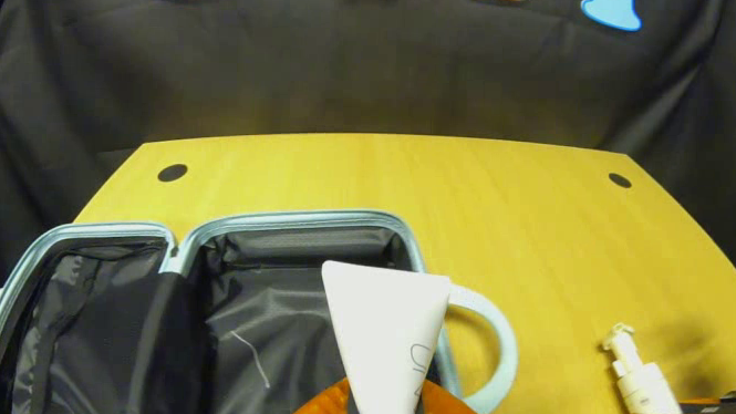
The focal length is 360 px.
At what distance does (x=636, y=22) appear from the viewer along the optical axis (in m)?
0.486

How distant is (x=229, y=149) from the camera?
62.6 cm

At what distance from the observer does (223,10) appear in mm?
483

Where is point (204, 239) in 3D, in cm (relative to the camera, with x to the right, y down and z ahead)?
(-16.7, 3.4, 33.3)

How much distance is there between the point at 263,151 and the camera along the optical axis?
2.048ft

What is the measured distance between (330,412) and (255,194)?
1.469 feet

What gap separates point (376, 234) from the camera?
0.356 m

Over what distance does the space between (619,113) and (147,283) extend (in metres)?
0.942

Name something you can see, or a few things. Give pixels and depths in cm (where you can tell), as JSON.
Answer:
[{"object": "pump bottle", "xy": [639, 381], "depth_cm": 22.4}, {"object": "pale blue suitcase", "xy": [19, 298]}, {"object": "white tube", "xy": [389, 331], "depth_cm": 13.0}, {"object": "wooden table", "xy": [463, 198], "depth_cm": 52.2}]

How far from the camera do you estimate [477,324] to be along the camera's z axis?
0.329m

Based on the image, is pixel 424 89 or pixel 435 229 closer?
pixel 435 229

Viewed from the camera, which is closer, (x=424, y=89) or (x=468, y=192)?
(x=468, y=192)

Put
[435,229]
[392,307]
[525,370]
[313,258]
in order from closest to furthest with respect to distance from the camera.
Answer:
[392,307] < [525,370] < [313,258] < [435,229]

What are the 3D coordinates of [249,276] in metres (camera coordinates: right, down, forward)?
(-0.126, 0.080, 0.352)

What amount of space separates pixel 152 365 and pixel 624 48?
36.70 inches

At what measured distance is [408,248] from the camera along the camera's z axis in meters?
0.322

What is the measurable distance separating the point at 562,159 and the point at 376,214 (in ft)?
1.707

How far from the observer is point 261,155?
60.9 centimetres
